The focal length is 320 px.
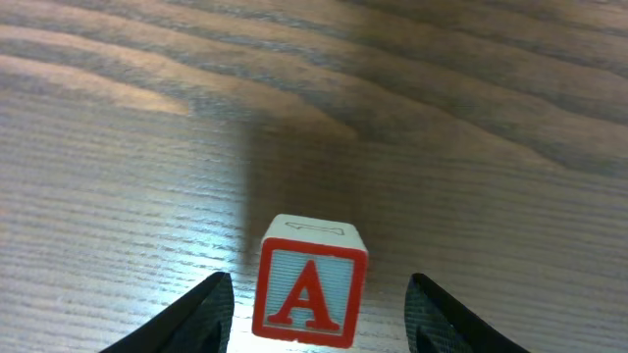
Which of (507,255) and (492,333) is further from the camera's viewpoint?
(507,255)

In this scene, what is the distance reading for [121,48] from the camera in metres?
0.111

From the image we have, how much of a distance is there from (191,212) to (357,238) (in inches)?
2.42

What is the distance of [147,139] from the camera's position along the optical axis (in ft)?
0.373

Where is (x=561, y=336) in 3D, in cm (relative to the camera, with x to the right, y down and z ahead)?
(9.5, 6.2, 12.3)

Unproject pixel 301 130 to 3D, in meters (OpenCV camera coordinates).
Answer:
(-0.006, -0.017, 0.114)

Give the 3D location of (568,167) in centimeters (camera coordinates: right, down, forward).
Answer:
(9.3, -0.4, 11.7)

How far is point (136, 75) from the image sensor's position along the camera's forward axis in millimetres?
112

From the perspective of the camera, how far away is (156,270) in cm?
11.8

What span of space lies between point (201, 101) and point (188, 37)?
0.074 feet

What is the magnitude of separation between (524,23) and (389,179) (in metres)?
0.074

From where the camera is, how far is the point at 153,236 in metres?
0.117

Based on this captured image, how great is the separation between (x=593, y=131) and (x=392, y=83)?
0.076 metres

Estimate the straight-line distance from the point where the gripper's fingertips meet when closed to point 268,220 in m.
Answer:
0.033

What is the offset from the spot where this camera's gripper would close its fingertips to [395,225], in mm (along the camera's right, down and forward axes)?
(30, -16, 23)

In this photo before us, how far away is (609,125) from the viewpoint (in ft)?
0.380

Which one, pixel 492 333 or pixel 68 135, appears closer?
pixel 492 333

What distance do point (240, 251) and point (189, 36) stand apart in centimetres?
7.9

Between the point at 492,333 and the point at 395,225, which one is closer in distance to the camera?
the point at 492,333

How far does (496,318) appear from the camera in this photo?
0.400 ft

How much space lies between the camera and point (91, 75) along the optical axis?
11.1 cm

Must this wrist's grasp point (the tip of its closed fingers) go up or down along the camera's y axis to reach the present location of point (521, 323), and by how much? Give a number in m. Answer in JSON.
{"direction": "down", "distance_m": 0.023}

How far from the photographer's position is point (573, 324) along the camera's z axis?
0.402ft

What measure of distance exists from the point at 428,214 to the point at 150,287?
0.107 m

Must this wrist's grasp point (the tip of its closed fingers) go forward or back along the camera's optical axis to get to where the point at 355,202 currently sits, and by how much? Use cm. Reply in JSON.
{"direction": "forward", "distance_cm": 2.2}
